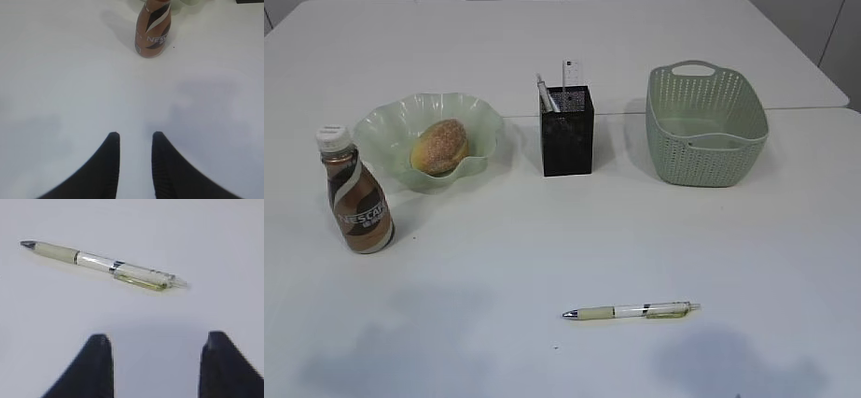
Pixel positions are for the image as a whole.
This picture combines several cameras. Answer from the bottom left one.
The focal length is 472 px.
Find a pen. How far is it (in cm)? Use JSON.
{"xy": [104, 262], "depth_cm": 39.0}
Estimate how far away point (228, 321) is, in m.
0.360
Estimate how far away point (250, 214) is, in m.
0.412
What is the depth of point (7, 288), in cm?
39.3
